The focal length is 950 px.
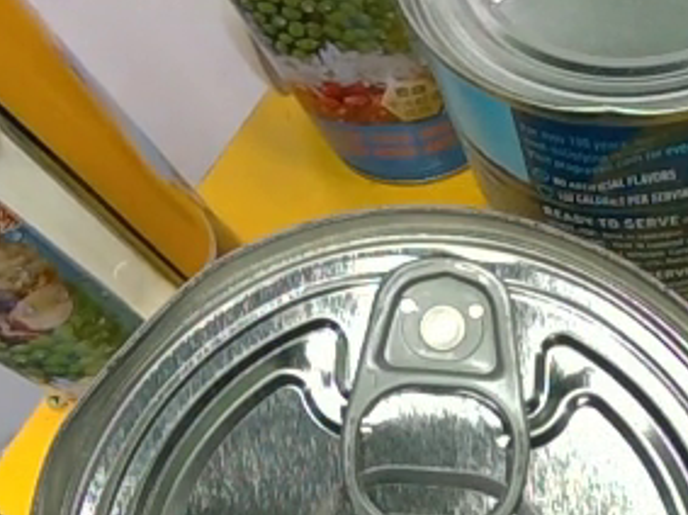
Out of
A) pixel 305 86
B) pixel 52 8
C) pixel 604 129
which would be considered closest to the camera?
pixel 604 129

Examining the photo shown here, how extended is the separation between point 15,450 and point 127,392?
0.20 metres

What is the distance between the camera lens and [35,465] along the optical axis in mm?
281

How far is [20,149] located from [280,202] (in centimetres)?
13.1

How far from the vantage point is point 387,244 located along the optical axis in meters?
0.10

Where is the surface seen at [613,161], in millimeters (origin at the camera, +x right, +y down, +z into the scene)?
(43, -15, 151)

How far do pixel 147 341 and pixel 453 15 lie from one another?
8.5 centimetres

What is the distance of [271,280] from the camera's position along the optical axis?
0.343 feet

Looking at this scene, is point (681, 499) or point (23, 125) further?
point (23, 125)

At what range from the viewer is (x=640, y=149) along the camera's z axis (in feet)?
0.48

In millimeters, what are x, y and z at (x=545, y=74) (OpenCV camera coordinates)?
(32, -28, 150)

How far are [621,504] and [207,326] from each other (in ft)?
0.16

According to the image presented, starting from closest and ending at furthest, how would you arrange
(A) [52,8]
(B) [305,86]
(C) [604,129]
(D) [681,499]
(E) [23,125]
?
(D) [681,499]
(C) [604,129]
(E) [23,125]
(B) [305,86]
(A) [52,8]

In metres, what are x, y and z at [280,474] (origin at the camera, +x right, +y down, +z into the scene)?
(-0.007, 0.023, 0.101)

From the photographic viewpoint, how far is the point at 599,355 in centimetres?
10.0

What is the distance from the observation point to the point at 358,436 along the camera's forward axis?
0.10 m

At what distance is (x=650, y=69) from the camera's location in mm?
144

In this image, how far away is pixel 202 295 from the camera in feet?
0.34

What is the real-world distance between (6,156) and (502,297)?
10.0cm

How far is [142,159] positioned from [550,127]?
0.10 meters

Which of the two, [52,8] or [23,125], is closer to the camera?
[23,125]

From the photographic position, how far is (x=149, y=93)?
589 mm
